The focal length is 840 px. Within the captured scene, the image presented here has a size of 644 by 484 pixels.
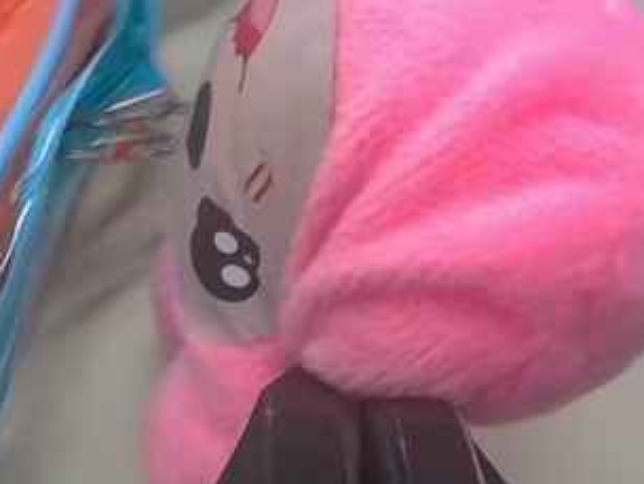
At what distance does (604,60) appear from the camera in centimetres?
9.1

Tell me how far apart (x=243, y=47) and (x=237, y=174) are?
1.6 cm

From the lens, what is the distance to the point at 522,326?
0.078 meters

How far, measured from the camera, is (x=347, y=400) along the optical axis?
3.13 inches

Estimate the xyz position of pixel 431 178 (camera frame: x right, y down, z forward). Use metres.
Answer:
(0.010, -0.006, 0.079)

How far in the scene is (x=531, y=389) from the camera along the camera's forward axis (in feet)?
0.271

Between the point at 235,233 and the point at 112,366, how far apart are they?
0.080 m

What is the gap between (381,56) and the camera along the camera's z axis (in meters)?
0.086

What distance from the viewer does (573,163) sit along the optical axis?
0.083m

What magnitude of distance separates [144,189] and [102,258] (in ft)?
0.061

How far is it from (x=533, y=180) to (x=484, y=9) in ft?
0.066

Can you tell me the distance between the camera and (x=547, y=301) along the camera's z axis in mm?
78

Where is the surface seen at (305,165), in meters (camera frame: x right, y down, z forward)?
(-0.002, -0.008, 0.089)

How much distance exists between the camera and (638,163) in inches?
3.36

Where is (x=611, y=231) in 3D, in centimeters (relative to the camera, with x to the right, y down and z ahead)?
(2.8, -0.1, 8.2)

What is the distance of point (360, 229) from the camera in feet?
0.262
